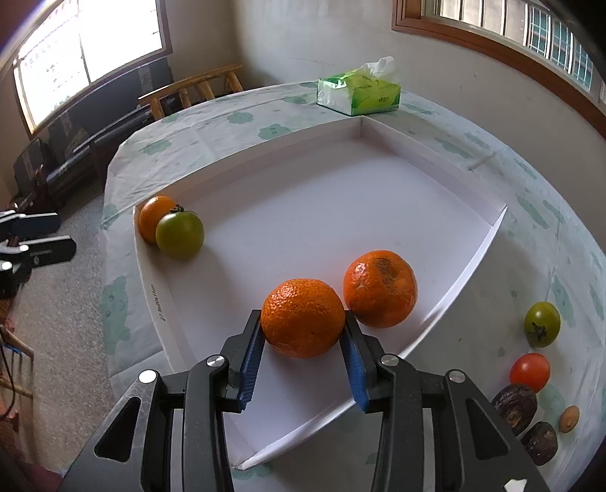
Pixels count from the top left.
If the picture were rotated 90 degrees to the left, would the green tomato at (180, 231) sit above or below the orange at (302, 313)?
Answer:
Below
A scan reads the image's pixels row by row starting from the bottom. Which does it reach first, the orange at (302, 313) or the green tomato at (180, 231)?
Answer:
The orange
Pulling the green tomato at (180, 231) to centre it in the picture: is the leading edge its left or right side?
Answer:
Right
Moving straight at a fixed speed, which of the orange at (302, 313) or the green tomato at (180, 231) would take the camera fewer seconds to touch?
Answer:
The orange
